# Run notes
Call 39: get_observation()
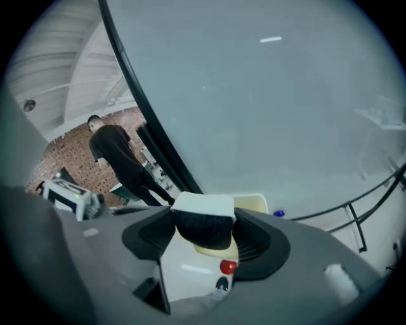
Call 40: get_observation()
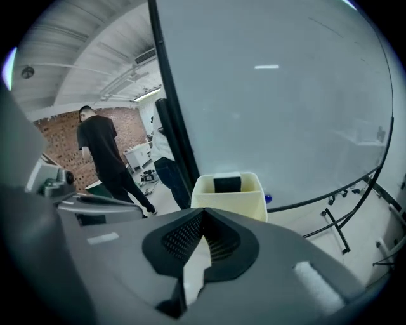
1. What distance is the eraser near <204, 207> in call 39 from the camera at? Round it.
around 0.08 meters
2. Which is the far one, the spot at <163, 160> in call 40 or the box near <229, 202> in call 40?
the spot at <163, 160> in call 40
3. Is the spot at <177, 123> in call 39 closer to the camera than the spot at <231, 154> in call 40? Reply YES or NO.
YES
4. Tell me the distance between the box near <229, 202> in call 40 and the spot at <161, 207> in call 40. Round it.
around 1.60 meters
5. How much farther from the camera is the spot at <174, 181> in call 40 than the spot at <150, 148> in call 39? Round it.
0.48 meters
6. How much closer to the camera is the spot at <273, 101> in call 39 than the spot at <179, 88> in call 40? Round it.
0.06 meters
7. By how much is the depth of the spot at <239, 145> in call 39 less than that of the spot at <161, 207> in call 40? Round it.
1.30 meters
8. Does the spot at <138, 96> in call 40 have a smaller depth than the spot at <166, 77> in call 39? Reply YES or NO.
NO
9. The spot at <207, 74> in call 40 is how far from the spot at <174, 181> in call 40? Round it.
around 0.60 meters
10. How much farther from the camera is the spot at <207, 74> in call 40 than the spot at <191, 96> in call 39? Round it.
0.03 meters
